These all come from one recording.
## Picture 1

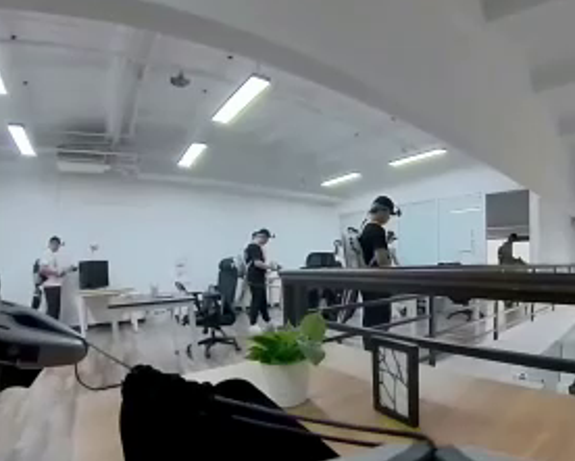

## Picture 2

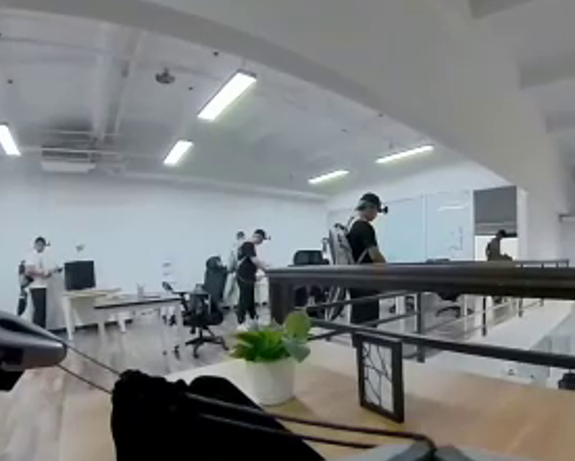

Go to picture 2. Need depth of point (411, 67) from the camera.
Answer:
224 cm
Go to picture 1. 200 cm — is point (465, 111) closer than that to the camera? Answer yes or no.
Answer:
No
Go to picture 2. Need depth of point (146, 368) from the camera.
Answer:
339 cm
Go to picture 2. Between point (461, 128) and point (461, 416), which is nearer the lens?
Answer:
Point (461, 416)
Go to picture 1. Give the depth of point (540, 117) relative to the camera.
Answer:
336 cm
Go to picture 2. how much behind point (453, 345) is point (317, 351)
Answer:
19 cm
